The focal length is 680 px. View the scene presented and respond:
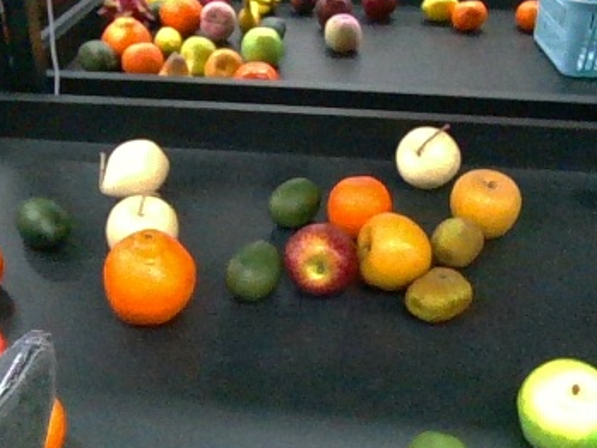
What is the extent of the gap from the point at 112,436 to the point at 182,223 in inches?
13.77

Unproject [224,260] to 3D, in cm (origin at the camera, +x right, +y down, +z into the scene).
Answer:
(-9.1, 4.5, 83.6)

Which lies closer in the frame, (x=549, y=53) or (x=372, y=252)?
(x=372, y=252)

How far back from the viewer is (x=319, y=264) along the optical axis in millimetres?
759

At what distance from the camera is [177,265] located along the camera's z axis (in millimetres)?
722

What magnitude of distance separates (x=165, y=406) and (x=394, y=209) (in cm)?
43.7

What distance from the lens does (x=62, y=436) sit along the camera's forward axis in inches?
23.08

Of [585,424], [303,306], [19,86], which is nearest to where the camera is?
[585,424]

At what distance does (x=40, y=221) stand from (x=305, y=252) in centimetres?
33.3

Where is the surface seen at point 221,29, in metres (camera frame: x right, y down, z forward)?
(-0.170, -0.429, 1.485)

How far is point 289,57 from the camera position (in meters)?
1.412

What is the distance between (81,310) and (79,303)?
0.012 m

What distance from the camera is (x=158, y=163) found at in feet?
3.210

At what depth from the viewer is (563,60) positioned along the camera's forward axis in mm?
1325

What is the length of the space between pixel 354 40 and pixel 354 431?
98.9 cm

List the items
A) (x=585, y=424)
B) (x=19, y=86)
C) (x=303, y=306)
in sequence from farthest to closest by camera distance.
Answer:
(x=19, y=86)
(x=303, y=306)
(x=585, y=424)

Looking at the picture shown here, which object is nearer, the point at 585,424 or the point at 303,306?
the point at 585,424

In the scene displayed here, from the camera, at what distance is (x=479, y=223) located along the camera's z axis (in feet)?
2.839

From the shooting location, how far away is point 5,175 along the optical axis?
1.010 meters

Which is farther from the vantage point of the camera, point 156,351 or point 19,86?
point 19,86

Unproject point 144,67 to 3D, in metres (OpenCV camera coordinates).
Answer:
(-0.302, -0.307, 1.315)

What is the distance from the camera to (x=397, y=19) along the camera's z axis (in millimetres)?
1631

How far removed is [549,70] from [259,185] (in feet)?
2.327
